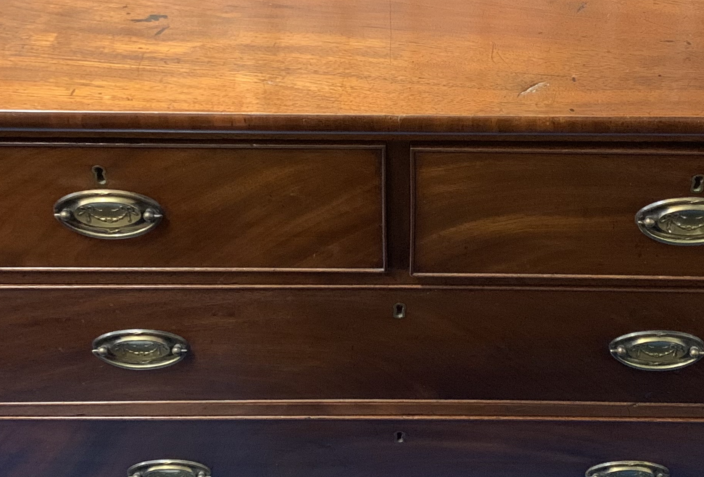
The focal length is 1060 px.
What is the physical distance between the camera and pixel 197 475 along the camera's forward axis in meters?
1.22

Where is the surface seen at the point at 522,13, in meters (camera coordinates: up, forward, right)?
(0.20, 0.94, 0.15)

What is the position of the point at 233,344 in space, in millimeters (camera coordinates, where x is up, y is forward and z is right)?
(-106, 1072, -118)

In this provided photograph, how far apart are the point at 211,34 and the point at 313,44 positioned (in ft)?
0.30

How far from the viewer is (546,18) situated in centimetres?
94

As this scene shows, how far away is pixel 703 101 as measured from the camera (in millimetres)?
855

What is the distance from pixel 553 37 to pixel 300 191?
260 millimetres

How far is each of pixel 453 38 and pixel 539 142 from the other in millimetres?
121

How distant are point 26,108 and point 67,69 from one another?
0.06 m

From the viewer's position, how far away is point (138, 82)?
0.88m

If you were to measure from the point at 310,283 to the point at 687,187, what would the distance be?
14.0 inches

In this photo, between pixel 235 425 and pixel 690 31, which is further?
pixel 235 425

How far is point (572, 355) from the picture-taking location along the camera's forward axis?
1072 mm

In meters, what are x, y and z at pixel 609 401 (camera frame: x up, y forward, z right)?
(-0.17, 1.12, 0.27)

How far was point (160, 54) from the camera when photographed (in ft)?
2.97

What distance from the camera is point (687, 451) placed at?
1.17 m

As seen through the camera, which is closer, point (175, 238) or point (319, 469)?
point (175, 238)

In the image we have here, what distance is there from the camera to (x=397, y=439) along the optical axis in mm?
1171

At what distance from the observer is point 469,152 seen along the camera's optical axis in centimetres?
89

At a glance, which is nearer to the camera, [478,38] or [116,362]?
[478,38]

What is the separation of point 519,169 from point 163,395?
47 cm
